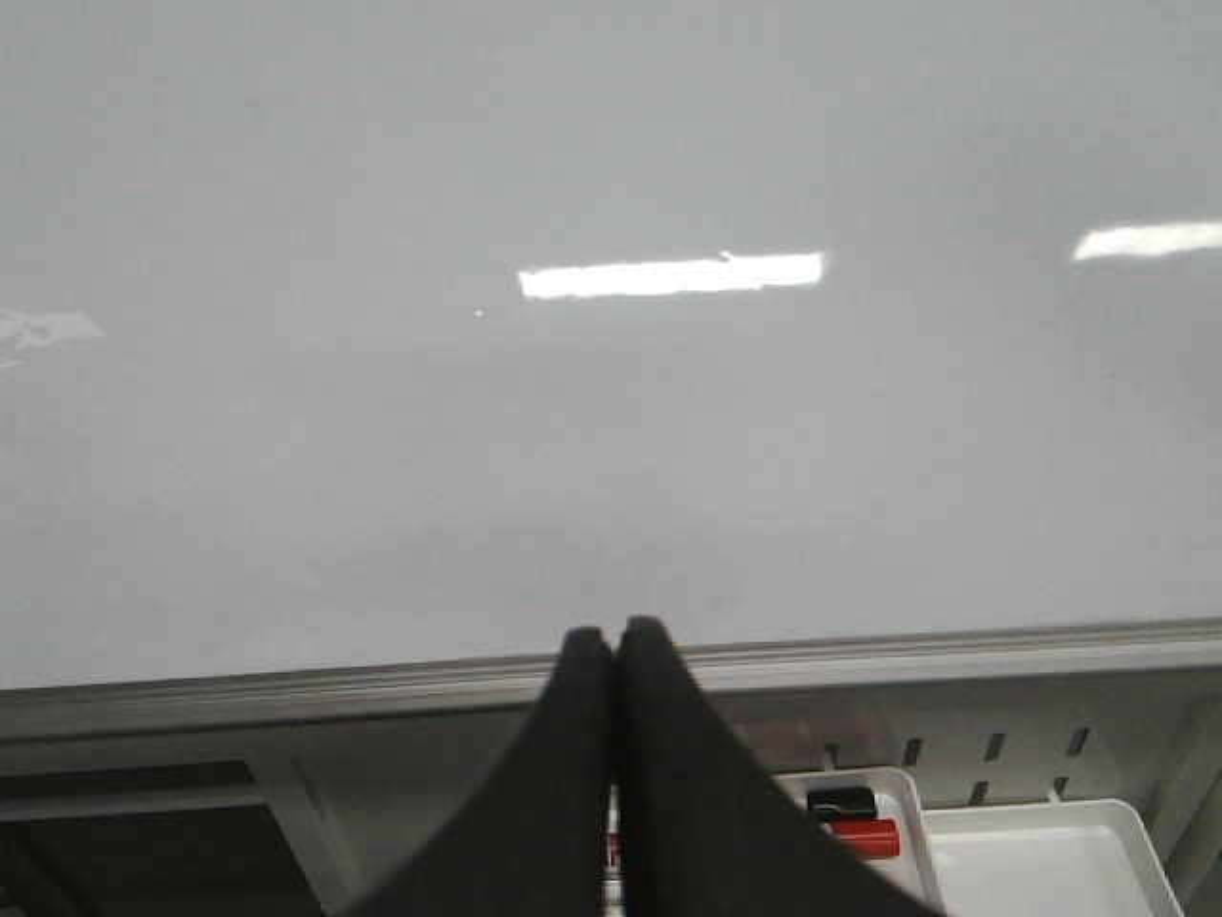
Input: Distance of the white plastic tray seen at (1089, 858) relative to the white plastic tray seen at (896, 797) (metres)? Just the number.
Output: 0.109
